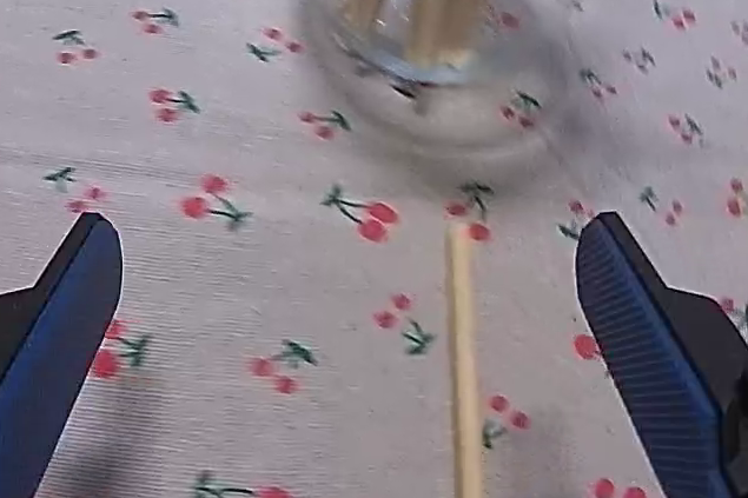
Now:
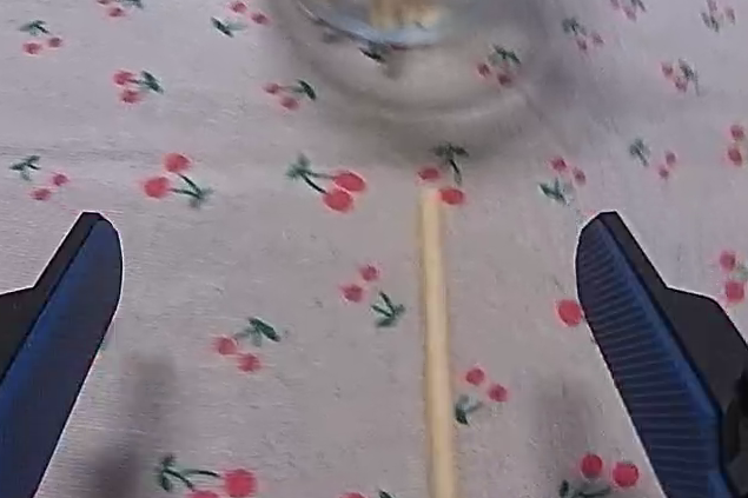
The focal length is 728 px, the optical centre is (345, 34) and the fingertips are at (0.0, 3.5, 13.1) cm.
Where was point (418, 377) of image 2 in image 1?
[447, 403]
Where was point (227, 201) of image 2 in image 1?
[267, 226]
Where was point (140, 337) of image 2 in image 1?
[177, 354]
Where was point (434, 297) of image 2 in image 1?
[462, 328]
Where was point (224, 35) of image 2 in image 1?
[259, 61]
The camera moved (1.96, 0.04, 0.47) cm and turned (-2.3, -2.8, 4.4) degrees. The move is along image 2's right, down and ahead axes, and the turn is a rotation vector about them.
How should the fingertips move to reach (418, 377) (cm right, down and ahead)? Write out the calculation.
In image 1: (447, 403)
Lens distortion: large, but it has little effect on this depth
With the camera's turn undone = (447, 403) rotated by (2.3, 2.8, -4.4) degrees = (508, 360)
Parallax in x = 508 − 418 = 90 px
Pixels from centre = 508 − 345 = 163 px
Depth = (focal length × move right − pixels from centre × move ahead) / parallax = (728 × 1.96 − 163 × 0.47) / 90 = (1426.88 − 76.61) / 90 = 1350.27 / 90 = 15.0 cm
Right of the camera ≈ 1.7 cm
Down from the camera ≈ 7.7 cm
Offset = (right, down, depth) − fingertips = (1.7, 7.7, 15.0) − (0.0, 3.5, 13.1) = (1.7, 4.2, 1.9) cm
Between the fingers? no
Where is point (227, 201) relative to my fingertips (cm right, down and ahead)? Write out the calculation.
In image 1: (267, 226)
Lens distortion: small
With the camera's turn undone = (267, 226) rotated by (2.3, 2.8, -4.4) degrees = (317, 198)
Parallax in x = 317 − 227 = 90 px
Pixels from centre = 317 − 345 = -28 px
Depth = (focal length × move right − pixels from centre × move ahead) / parallax = (728 × 1.96 − (-28) × 0.47) / 90 = (1426.88 − (-13.16)) / 90 = 1440.04 / 90 = 16.0 cm
Right of the camera = (x − centre x) × depth / focal length = (227 − 345) × 16.0 / 728 = -2.6 cm
Down from the camera = (y − centre y) × depth / focal length = (201 − 34) × 16.0 / 728 = 3.7 cm
Offset = (right, down, depth) − fingertips = (-2.6, 3.7, 16.0) − (0.0, 3.5, 13.1) = (-2.6, 0.2, 2.9) cm
Between the fingers? no
